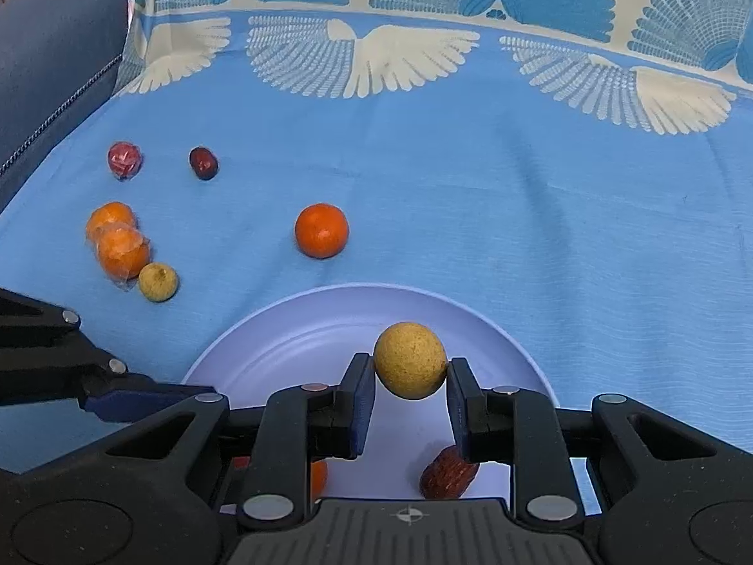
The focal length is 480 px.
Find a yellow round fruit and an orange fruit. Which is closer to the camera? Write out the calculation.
Yellow round fruit: pixel (409, 359), depth ≈ 13.8 cm
Orange fruit: pixel (320, 228), depth ≈ 31.0 cm
Compare the depths: 13.8 < 31.0
Closer to the camera: yellow round fruit
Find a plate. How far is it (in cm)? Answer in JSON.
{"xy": [303, 339], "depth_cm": 26.5}
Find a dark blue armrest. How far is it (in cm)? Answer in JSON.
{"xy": [69, 19], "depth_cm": 39.4}
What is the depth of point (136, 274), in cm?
29.9
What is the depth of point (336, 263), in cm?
31.6
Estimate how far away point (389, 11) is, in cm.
50.7
